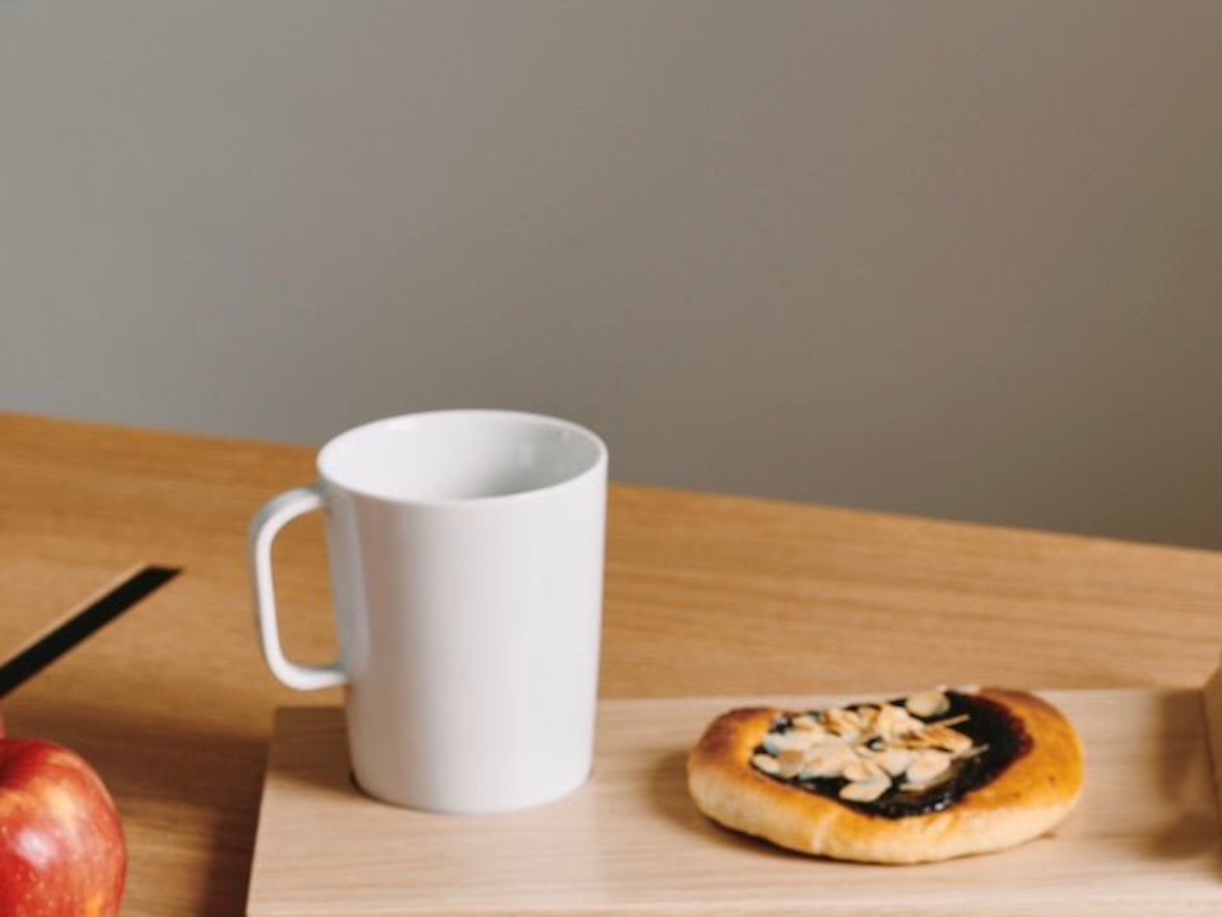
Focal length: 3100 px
Say how far the pastry at column 893, row 774 is from the wooden serving tray at column 797, row 900. Measure in centimetres.

around 6.0 centimeters

How far does the wooden serving tray at column 797, row 900 lie from the point of view of this shot? Measure in centimetres.

around 85.7 centimeters

I need to know: is the white ceramic mug at column 455, row 604 over 200 centimeters from the camera? Yes or no?

no

The dark jam filling at column 963, row 771 — depth? Measure in centimetres.

around 90.1 centimeters

What distance is the pastry at column 893, row 774 from the camera at? Measure in centimetres.

around 89.7 centimeters

What distance is the point at column 834, row 677 from the camera at? Measure in centimetres.

around 103.0 centimeters

